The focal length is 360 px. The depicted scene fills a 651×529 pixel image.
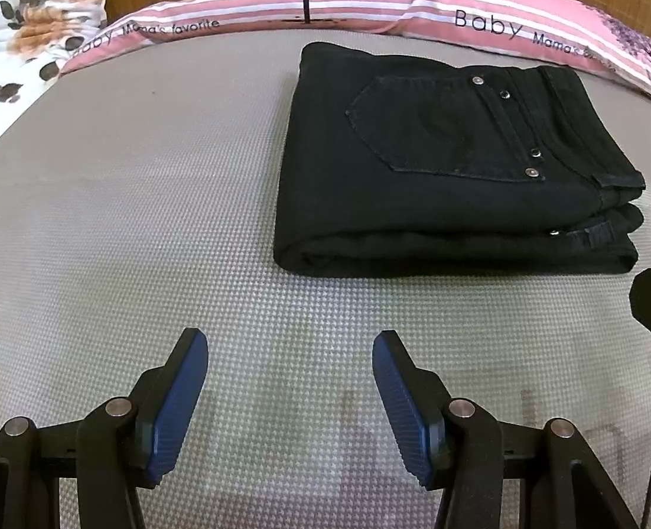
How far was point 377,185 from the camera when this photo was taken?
205 mm

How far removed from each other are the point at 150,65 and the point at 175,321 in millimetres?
381

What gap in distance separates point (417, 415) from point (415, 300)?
0.398ft

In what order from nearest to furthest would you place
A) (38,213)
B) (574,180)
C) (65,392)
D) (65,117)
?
1. (65,392)
2. (574,180)
3. (38,213)
4. (65,117)

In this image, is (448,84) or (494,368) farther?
(448,84)

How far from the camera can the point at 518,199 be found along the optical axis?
0.636ft

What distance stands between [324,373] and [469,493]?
0.123m

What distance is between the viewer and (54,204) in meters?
0.244

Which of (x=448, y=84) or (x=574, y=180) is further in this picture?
(x=448, y=84)

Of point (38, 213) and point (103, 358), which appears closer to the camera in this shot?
point (103, 358)

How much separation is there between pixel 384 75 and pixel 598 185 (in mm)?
186

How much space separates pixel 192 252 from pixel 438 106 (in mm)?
209

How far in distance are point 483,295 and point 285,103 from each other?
23.6cm

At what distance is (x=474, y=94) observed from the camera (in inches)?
10.06

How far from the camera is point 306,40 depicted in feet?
1.282

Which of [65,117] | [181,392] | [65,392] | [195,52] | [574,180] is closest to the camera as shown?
[181,392]

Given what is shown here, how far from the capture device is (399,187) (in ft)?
0.673

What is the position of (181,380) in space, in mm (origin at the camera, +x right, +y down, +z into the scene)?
(-38, 32, 89)

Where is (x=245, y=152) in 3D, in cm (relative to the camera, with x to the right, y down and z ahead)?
(-6.2, -8.7, 26.9)

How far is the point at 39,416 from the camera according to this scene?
14.7cm

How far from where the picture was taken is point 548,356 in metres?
0.173

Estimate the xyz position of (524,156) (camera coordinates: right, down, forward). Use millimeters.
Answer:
(142, -73, 221)

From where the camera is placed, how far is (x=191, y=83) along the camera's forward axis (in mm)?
343
